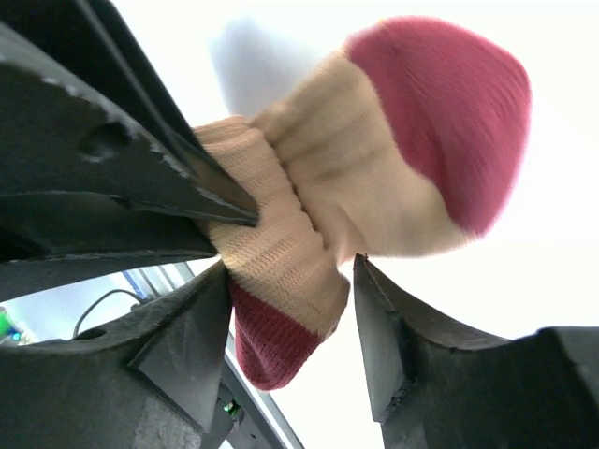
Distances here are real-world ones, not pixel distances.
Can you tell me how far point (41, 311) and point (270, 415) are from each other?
372 mm

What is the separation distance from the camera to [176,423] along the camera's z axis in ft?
0.280

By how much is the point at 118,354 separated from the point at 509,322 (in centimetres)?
14.5

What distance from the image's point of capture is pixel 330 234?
142 mm

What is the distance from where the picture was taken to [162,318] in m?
0.088

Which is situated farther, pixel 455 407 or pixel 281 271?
pixel 281 271

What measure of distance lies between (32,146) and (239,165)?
0.077 m

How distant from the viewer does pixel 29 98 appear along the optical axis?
0.047 m

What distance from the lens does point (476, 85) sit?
9.8 cm

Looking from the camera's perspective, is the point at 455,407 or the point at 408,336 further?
the point at 408,336

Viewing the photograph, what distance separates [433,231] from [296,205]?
1.97 inches

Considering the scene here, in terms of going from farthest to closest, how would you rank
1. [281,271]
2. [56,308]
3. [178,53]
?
[56,308] → [178,53] → [281,271]

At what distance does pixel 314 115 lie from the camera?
123 millimetres

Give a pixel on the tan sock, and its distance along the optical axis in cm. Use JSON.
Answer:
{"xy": [374, 186], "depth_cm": 12.7}

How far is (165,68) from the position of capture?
165 millimetres

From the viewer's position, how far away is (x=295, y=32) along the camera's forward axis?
12.8 centimetres

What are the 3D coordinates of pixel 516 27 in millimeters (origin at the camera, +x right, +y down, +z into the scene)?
(57, -53, 99)

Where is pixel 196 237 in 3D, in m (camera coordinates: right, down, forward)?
(-0.035, 0.005, 0.117)
